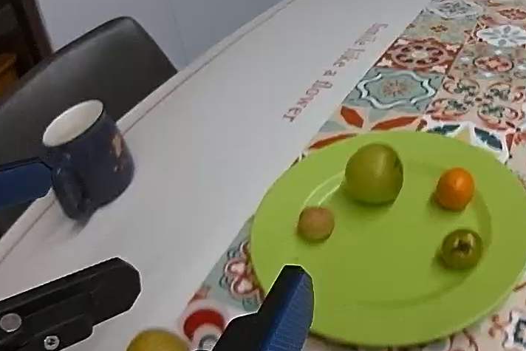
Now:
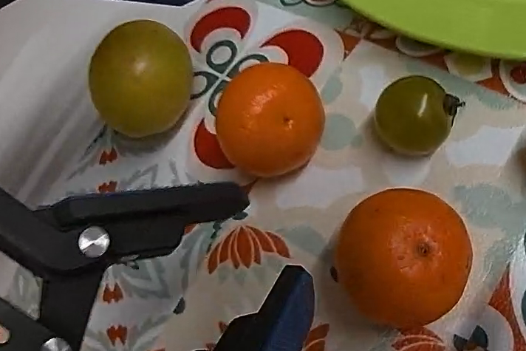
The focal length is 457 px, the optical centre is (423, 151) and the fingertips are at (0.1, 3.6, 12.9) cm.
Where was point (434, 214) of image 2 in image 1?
out of view
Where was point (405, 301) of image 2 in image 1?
out of view
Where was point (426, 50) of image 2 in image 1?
[344, 342]
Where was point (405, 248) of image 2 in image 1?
out of view
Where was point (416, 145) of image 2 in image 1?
out of view
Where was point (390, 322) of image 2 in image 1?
out of view
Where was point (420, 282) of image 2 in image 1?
out of view
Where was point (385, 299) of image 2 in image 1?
out of view
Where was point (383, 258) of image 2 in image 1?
out of view
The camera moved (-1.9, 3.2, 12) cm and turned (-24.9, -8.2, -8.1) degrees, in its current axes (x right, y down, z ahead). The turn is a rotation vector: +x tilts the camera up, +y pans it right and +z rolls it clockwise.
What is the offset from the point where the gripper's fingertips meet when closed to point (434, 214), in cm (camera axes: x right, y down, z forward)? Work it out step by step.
Match in image 1: out of view, so can't triangulate
Depth by eye ≈ 12.8 cm
Right of the camera = (x − centre x) × depth ÷ focal length = (434 − 423) × 12.8 ÷ 457 = 0.3 cm
Down from the camera = (y − centre y) × depth ÷ focal length = (214 − 151) × 12.8 ÷ 457 = 1.8 cm
From the fingertips = (right, down, depth) − fingertips = (0.3, 1.8, 12.8) − (0.1, 3.6, 12.9) = (0.2, -1.8, -0.1) cm
Would closing now pinch that exact spot? no
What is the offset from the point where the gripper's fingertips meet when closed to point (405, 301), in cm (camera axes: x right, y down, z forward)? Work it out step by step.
Match in image 1: out of view, so can't triangulate
Depth by eye ≈ 12.1 cm
Right of the camera = (x − centre x) × depth ÷ focal length = (405 − 423) × 12.1 ÷ 457 = -0.5 cm
Down from the camera = (y − centre y) × depth ÷ focal length = (301 − 151) × 12.1 ÷ 457 = 4.0 cm
From the fingertips = (right, down, depth) − fingertips = (-0.5, 4.0, 12.1) − (0.1, 3.6, 12.9) = (-0.6, 0.4, -0.8) cm
Would closing now pinch that exact spot? yes
